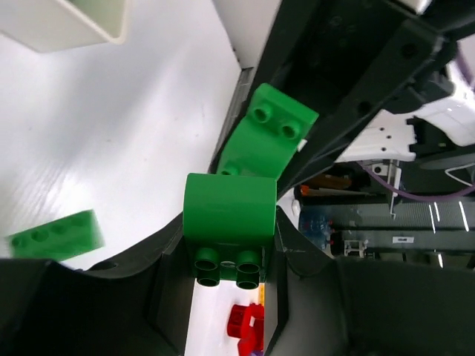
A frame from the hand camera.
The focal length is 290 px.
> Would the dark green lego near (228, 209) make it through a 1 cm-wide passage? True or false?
False
